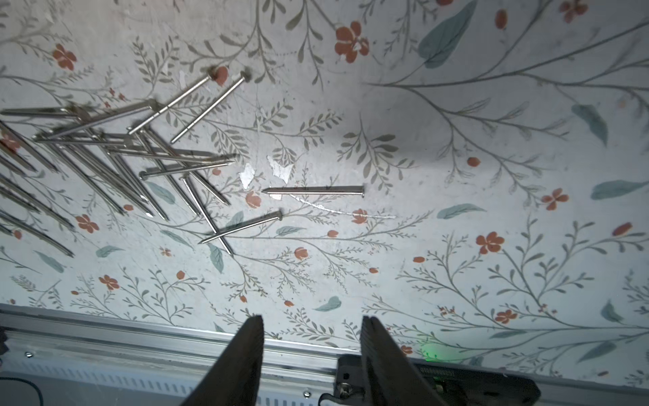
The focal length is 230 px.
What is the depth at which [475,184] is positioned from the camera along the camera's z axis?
15.6 cm

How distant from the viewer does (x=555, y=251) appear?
6.79 inches

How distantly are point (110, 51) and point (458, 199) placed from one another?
0.247 m

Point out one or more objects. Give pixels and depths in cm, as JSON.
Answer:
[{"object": "metal rail", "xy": [141, 348], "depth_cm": 26.7}]

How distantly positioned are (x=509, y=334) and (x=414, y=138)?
0.662 feet

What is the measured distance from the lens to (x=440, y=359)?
23.2 cm

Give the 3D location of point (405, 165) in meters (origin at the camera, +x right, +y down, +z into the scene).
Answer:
(0.061, -0.021, 0.155)

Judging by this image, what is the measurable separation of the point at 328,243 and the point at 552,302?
196 mm

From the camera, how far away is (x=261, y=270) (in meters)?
0.203

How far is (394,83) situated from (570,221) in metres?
0.159

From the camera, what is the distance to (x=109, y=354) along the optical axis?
27.5 centimetres

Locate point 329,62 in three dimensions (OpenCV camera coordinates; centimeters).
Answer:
(0.8, -7.5, 13.5)

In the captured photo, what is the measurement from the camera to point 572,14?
117 mm

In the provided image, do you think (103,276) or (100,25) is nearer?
(100,25)

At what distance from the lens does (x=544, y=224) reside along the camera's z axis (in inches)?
6.45

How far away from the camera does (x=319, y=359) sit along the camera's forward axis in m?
0.247

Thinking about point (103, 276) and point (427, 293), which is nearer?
point (427, 293)

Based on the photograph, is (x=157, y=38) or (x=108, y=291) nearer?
(x=157, y=38)
